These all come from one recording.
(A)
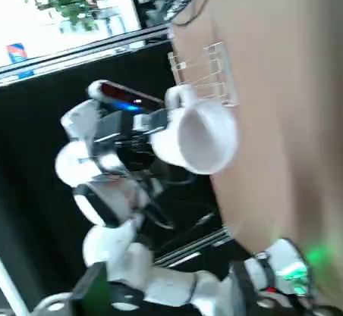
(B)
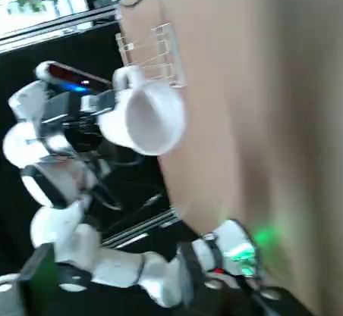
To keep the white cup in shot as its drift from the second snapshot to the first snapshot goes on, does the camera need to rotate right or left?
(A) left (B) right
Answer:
B
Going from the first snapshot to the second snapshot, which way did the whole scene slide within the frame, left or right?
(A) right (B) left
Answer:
B
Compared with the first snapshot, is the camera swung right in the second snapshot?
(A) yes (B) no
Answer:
A
